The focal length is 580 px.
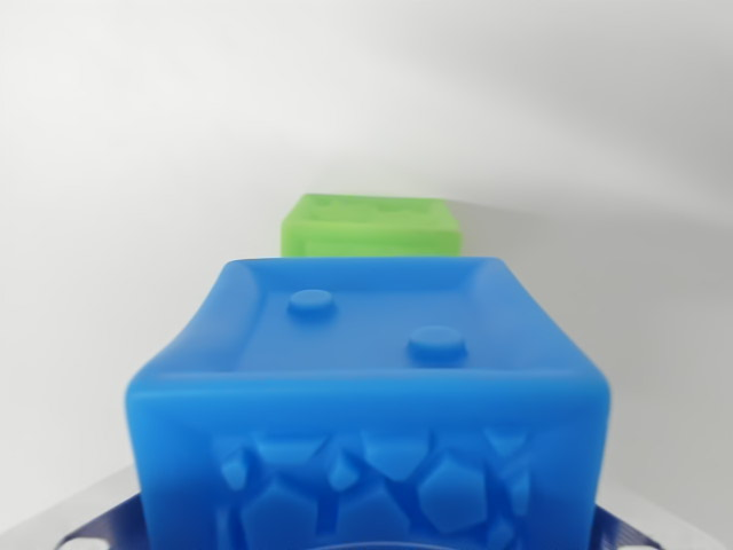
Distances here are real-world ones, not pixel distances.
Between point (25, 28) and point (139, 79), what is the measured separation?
4.2 centimetres

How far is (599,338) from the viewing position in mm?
232

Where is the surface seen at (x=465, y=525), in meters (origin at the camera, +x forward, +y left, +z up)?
(0.075, -0.012, -0.032)

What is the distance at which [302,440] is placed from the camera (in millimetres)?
70

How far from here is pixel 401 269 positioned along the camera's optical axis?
0.107 metres

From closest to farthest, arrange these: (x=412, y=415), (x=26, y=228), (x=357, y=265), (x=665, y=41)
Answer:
(x=412, y=415) < (x=357, y=265) < (x=665, y=41) < (x=26, y=228)

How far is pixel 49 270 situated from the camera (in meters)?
0.227

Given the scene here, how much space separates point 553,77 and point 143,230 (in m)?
0.161

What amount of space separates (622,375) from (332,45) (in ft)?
0.557

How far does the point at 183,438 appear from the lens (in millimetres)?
70

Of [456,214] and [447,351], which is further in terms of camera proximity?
[456,214]

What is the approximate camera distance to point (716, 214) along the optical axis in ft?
0.715

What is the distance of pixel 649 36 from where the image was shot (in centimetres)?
20.2

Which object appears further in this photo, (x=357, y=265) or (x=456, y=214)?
(x=456, y=214)

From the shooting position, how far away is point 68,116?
0.692 ft

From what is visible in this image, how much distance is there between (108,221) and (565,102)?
0.572ft

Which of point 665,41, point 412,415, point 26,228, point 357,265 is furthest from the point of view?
point 26,228

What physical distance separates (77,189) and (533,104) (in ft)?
0.559

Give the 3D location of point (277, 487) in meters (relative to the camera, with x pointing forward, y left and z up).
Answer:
(0.072, 0.012, -0.026)

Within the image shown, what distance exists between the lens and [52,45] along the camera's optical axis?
0.204 metres

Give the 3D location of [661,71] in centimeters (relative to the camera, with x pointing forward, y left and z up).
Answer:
(20.5, -10.0, 7.2)

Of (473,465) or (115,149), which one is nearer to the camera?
(473,465)
